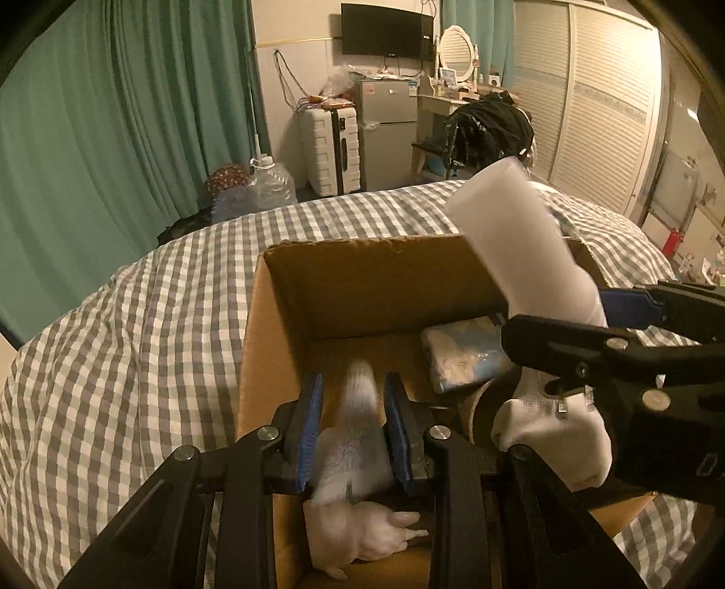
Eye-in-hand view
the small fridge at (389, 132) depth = 1.507 metres.
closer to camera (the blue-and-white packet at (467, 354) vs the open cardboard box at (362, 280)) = The open cardboard box.
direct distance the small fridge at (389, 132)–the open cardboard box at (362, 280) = 1.759 metres.
